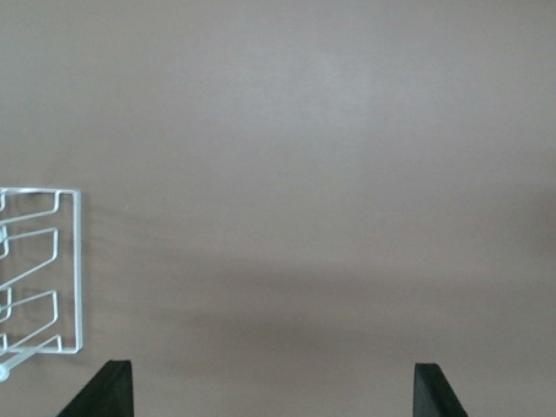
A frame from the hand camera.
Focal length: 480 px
Query: is the surface at x=103, y=53 closer than 37cm to the camera
Result: no
Query: the camera and the rack @ x=15, y=285 more than 31cm apart?
Result: yes
Query: Give me the range from the camera to the surface at x=220, y=358.
Result: Close to 67.0cm.
Query: How far does the camera sit from the surface at x=432, y=99?
Result: Roughly 59.8cm from the viewpoint.
Query: What is the distance between the camera and the surface at x=178, y=225?
Result: Its depth is about 65.2cm.
Query: What's the depth of the surface at x=43, y=93 in this frame?
Result: Close to 64.9cm.
